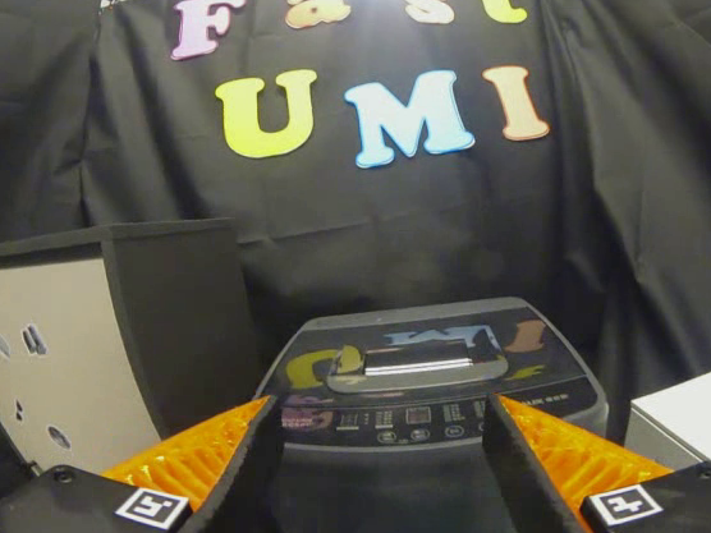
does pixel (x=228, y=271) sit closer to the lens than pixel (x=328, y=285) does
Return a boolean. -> True
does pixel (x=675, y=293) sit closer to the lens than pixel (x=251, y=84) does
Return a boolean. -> True
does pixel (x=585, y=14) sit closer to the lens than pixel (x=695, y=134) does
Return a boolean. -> False
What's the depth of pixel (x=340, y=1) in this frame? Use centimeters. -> 118.6 cm
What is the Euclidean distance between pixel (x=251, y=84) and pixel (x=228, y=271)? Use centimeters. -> 90.7 cm
